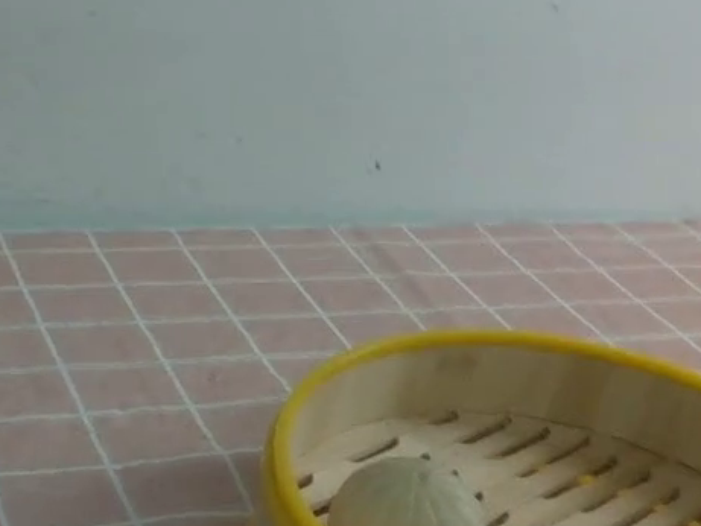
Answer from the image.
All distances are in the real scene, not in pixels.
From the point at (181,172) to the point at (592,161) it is 24.9 cm.
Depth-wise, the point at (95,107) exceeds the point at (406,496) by 24.6 cm.
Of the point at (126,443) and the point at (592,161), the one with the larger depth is the point at (592,161).
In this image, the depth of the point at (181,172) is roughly 71.3 cm.
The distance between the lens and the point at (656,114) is 82.2 cm.
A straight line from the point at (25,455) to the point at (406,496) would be 14.8 cm long.
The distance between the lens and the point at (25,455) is 49.0 cm.
